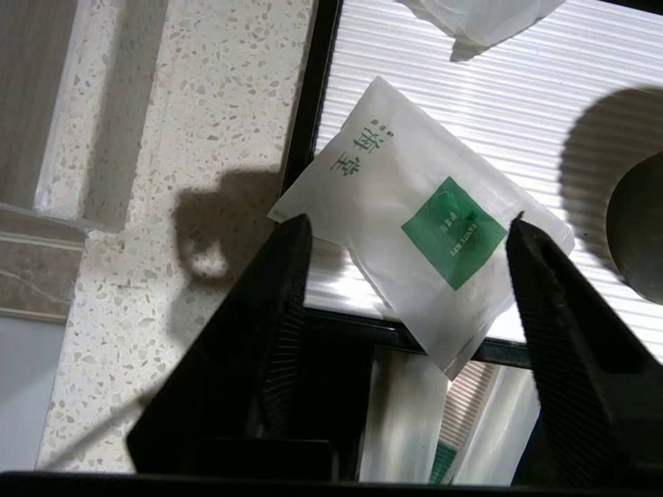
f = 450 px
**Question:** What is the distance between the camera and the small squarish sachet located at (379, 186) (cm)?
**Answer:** 17.7

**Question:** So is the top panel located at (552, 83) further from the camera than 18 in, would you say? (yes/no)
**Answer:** no

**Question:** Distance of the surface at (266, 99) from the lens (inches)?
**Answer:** 9.5

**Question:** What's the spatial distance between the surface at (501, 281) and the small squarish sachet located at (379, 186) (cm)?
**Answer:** 6.0

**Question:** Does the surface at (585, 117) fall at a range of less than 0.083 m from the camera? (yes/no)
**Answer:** no

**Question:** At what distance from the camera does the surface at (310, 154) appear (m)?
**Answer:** 0.197

